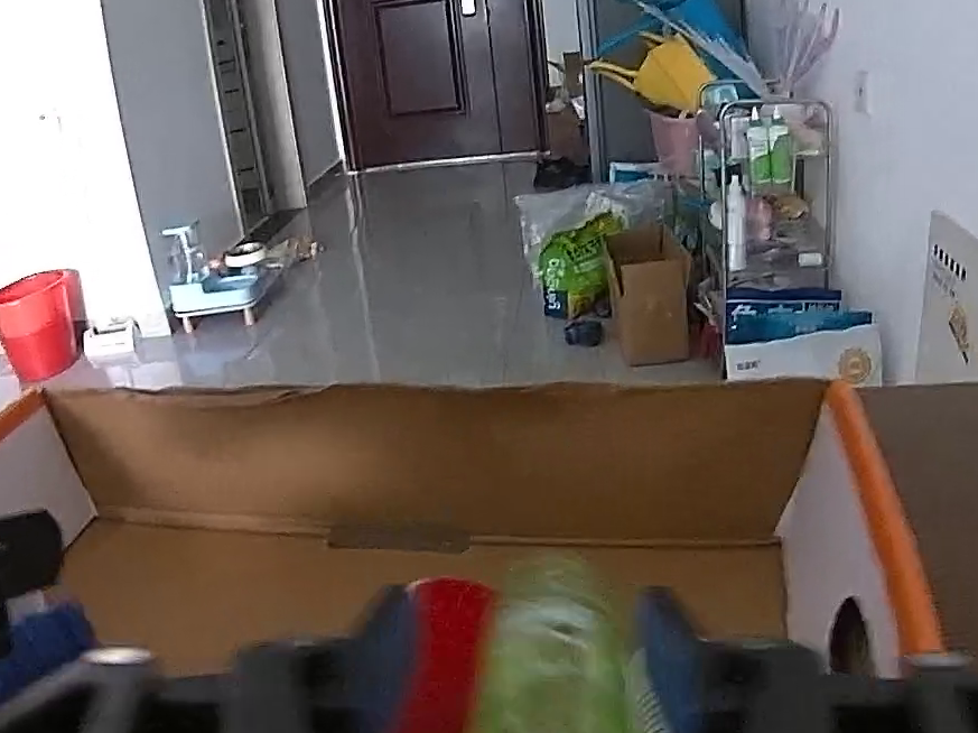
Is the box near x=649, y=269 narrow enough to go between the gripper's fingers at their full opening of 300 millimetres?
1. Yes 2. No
1.
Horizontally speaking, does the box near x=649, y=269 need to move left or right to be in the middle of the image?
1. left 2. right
1.
